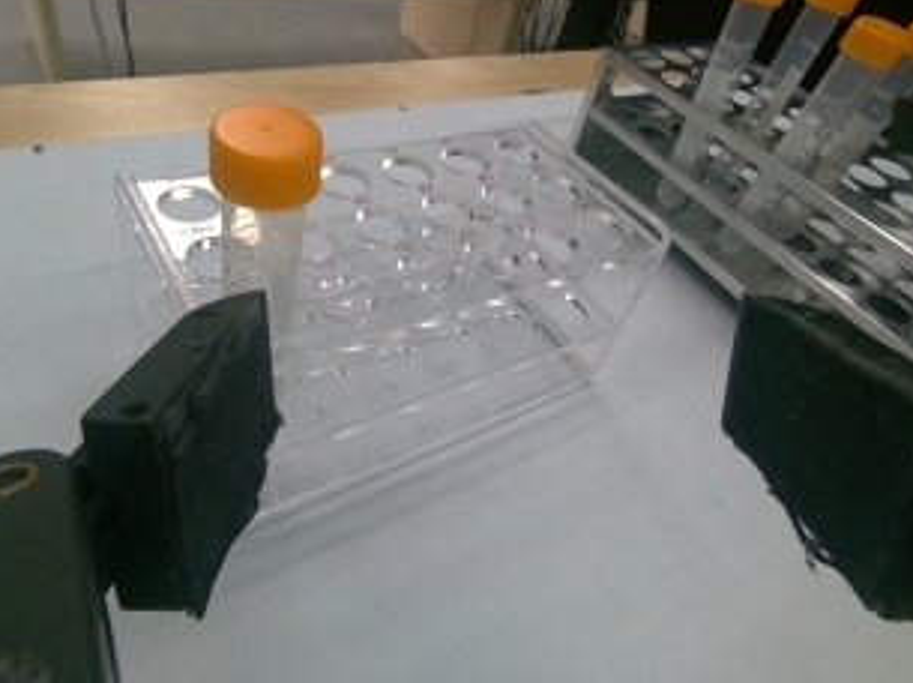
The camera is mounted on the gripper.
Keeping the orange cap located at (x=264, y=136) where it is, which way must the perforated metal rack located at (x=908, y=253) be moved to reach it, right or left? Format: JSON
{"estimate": "left"}

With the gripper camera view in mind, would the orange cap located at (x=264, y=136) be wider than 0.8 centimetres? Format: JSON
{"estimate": true}

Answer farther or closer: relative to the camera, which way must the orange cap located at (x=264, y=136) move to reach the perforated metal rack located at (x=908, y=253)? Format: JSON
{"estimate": "farther"}

